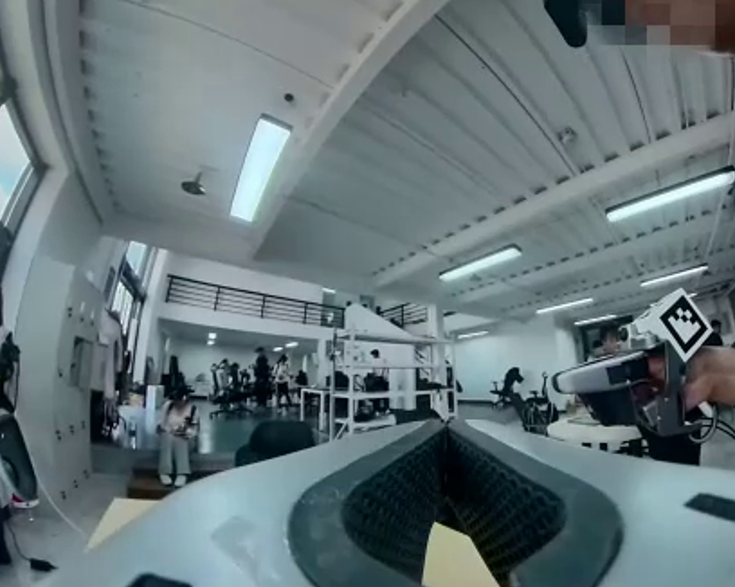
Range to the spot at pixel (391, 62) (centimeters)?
approx. 127.7 centimeters
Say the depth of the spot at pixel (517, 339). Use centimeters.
approx. 425.6 centimeters
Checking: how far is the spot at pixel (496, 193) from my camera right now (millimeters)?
approx. 2258 millimeters
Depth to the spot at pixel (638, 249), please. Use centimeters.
approx. 256.6 centimeters
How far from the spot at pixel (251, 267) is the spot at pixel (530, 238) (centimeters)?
approx. 363.8 centimeters
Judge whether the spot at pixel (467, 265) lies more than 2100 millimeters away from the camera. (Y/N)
Y
